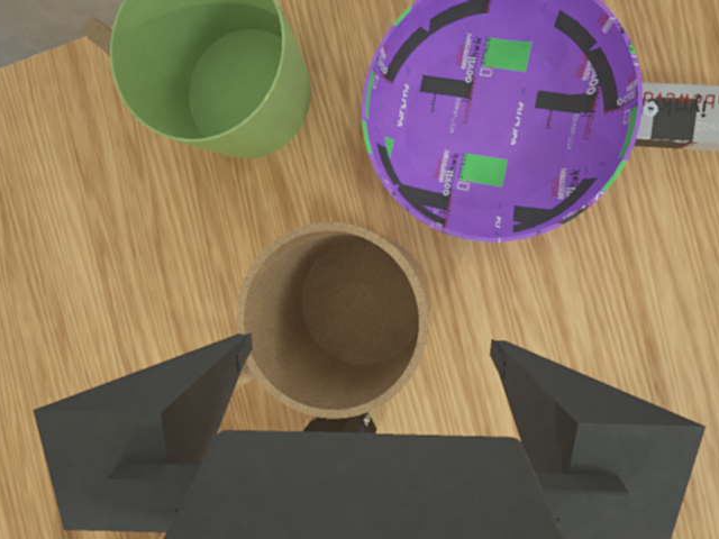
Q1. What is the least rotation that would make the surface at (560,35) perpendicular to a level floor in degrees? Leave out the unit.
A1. 43

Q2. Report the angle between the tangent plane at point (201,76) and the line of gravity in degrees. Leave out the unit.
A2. 90

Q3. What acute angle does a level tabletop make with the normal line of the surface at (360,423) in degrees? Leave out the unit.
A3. 0

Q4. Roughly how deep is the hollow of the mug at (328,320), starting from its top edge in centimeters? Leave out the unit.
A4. 9.6

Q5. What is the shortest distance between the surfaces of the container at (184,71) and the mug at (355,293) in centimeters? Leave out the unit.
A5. 7.2

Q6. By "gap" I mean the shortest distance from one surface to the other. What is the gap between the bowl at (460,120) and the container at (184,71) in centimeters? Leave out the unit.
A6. 4.4

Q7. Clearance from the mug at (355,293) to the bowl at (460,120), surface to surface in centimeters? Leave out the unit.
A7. 2.0

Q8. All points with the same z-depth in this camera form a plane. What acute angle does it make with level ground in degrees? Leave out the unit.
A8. 10

